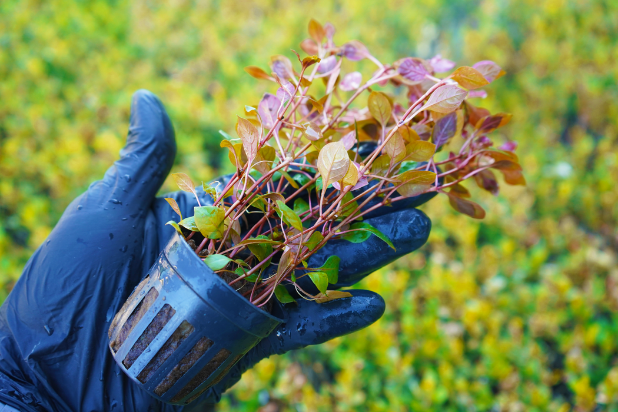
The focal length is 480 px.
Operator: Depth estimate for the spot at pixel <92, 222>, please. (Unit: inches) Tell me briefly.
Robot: 8.2 in, roughly.
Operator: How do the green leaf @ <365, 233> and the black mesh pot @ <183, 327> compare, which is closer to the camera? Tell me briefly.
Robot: Going with the black mesh pot.
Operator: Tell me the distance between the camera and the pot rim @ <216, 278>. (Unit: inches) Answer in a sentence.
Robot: The depth is 6.1 in.
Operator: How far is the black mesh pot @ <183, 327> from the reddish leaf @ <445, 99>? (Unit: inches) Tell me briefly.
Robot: About 4.6 in.
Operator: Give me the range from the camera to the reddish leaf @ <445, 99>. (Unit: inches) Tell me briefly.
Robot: Roughly 6.3 in from the viewpoint.
